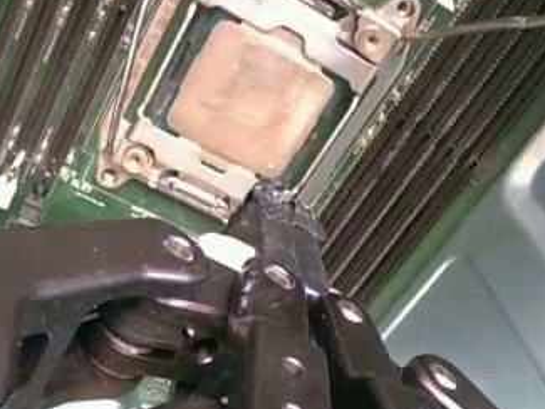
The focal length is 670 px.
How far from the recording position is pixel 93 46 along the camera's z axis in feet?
0.68

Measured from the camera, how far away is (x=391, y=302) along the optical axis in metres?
0.26

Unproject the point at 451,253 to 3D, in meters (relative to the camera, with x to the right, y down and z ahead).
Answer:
(0.065, 0.018, 0.247)

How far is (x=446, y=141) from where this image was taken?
0.23m

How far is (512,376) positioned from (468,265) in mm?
51

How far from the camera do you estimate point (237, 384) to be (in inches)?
3.35

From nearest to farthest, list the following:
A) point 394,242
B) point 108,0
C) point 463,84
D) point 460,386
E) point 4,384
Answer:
point 4,384, point 460,386, point 108,0, point 463,84, point 394,242

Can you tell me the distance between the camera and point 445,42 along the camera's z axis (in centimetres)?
21.8

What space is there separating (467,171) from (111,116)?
0.401 feet

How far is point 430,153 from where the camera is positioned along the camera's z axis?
0.767 feet

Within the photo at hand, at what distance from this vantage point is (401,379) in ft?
0.38

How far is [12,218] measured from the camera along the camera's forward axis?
0.766 ft

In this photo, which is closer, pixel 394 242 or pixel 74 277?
pixel 74 277

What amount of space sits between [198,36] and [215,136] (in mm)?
31

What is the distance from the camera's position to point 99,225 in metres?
0.10

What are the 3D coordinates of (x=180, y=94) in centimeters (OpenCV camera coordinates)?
(-2.9, -3.4, 21.1)

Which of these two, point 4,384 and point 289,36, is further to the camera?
point 289,36

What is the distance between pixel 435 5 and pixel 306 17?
1.60 inches

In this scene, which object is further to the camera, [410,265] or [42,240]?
[410,265]

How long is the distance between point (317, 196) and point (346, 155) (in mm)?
18

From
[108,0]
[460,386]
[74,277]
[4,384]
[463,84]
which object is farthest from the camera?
[463,84]

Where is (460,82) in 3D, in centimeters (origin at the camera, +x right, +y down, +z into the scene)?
(6.0, -3.8, 22.2)
